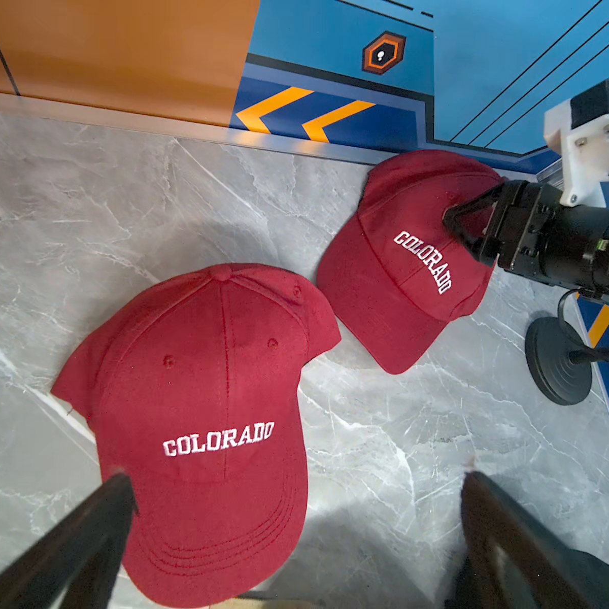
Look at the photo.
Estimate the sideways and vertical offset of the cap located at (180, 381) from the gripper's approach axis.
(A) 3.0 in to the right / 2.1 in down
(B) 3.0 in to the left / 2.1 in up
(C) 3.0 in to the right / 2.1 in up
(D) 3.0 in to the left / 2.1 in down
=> (D)
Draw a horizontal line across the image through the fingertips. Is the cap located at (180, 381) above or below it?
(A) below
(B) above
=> (B)
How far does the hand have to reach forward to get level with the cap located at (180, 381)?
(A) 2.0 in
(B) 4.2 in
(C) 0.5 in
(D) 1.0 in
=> (B)
